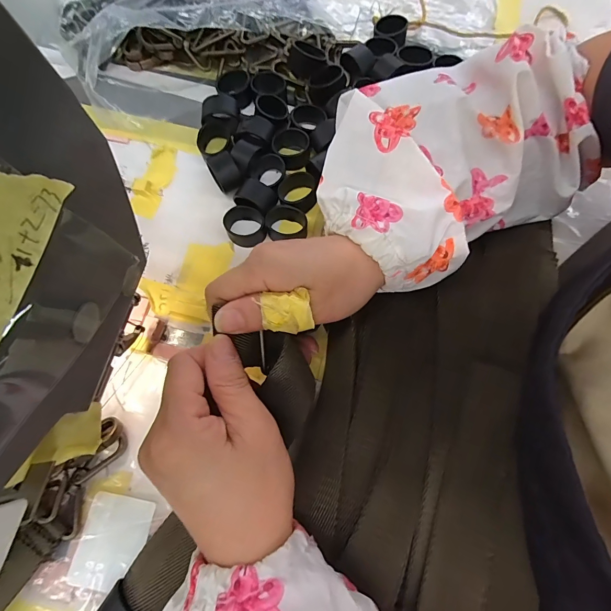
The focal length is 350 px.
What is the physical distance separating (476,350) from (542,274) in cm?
8.7

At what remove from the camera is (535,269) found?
0.256m

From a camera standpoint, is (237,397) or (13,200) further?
(237,397)

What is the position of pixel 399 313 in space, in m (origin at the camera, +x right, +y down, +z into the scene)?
(0.063, 0.005, 0.235)

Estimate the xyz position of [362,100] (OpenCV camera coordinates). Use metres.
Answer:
(0.037, -0.133, 0.226)

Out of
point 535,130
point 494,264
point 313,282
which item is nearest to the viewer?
point 313,282

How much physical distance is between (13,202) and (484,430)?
0.794ft

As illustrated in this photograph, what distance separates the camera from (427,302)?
0.238 meters

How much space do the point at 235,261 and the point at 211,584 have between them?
19.4cm

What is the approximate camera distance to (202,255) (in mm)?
271

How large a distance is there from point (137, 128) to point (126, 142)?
1.4 centimetres

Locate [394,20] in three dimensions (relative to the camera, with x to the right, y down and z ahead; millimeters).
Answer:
(81, -261, 318)

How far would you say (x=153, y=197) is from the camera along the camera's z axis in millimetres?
285

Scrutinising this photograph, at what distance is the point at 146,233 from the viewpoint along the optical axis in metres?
0.276

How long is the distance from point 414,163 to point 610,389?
0.152 metres

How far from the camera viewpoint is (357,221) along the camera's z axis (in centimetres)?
20.2

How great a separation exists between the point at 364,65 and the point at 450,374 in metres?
0.265

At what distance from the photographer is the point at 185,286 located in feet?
0.859

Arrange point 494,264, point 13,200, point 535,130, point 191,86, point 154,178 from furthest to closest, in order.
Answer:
point 191,86 > point 154,178 > point 494,264 > point 535,130 > point 13,200

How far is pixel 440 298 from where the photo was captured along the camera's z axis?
0.240m

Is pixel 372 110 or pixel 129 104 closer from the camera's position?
pixel 372 110

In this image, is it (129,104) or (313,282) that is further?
(129,104)

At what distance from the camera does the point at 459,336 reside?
8.98 inches
